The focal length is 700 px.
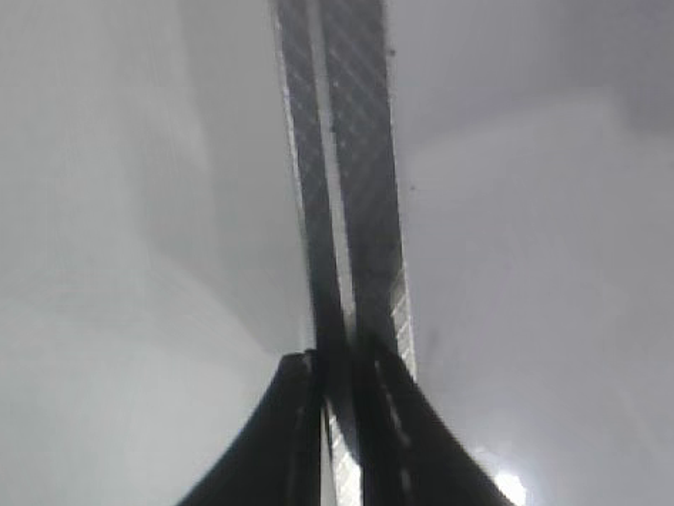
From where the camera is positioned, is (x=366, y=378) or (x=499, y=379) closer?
(x=366, y=378)

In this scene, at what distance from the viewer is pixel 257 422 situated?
94mm

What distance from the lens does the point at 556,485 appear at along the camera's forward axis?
173mm

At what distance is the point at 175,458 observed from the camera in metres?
0.165

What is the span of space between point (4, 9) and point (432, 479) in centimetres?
11.3

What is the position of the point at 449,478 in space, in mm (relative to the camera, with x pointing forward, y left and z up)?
(81, -13, -26)

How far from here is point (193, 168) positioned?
14.0 centimetres

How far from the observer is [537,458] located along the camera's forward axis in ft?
0.560

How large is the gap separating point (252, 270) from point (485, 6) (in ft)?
0.228

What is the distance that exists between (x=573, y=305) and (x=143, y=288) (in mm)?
94

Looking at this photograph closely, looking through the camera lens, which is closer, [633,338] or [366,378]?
[366,378]

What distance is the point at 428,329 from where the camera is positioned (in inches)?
6.19

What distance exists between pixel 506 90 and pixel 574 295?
0.162 ft

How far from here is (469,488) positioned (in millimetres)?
79

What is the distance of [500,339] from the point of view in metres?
0.160

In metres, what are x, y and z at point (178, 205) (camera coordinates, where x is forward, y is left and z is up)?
(0.143, 0.032, 0.010)

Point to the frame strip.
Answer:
(337,358)
